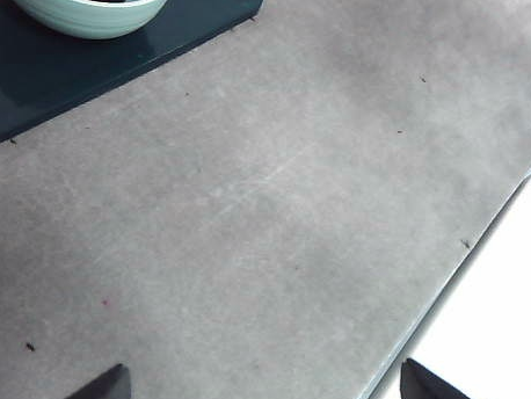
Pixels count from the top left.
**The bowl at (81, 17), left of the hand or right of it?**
left

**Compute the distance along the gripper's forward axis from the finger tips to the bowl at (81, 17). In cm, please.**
approx. 23.3 cm

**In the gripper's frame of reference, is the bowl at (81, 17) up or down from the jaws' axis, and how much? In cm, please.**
up: 9.0 cm

